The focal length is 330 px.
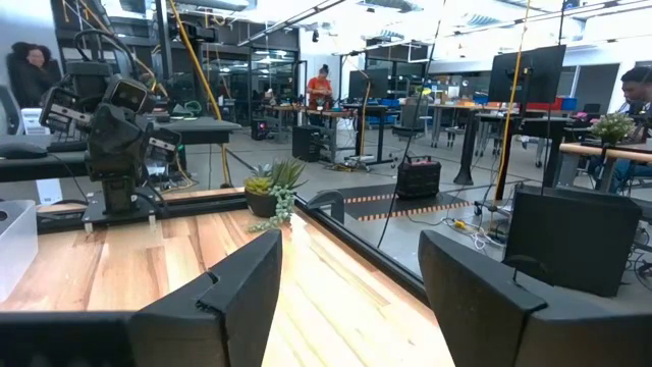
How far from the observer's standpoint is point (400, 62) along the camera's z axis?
498.7cm

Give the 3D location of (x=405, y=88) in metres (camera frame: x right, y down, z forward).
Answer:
(1.277, -1.522, 5.130)

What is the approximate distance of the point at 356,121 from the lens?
4.85 meters

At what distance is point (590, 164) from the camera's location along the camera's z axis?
2368 millimetres

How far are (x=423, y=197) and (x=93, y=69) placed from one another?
3.28 m

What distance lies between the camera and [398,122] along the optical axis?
15.868 feet

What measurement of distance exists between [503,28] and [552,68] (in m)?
3.16

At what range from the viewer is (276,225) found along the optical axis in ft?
2.19

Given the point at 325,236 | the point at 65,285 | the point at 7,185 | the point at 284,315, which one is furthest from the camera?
the point at 7,185

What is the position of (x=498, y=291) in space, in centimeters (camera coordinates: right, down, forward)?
(3.5, 2.1, 6.6)

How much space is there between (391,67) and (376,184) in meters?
2.09

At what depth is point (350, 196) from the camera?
3.49 m

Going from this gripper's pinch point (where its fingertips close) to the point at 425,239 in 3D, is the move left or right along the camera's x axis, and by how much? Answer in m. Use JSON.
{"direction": "right", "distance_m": 0.020}

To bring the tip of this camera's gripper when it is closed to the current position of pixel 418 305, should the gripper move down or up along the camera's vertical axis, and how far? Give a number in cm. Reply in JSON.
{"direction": "down", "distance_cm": 14.2}

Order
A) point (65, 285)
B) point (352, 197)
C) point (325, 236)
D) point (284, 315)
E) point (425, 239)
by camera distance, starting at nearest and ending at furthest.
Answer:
point (425, 239)
point (284, 315)
point (65, 285)
point (325, 236)
point (352, 197)

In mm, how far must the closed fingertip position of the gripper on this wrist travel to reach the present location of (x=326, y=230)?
554

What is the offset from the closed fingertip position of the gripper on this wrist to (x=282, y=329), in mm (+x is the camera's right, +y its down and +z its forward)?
(-59, 150, 271)

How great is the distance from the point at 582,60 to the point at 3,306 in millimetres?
6347

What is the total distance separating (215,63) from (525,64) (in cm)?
408.4

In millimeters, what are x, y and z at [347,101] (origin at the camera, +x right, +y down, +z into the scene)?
(342, -1227, 4802)

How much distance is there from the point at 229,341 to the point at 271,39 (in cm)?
561.1

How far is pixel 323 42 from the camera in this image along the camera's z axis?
5167 mm

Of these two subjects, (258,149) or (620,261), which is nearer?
(620,261)

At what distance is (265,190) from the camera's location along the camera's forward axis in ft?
2.29

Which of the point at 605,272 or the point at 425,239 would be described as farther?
the point at 605,272

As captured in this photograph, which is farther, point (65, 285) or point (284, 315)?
point (65, 285)

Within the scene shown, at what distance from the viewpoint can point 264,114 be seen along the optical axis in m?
5.35
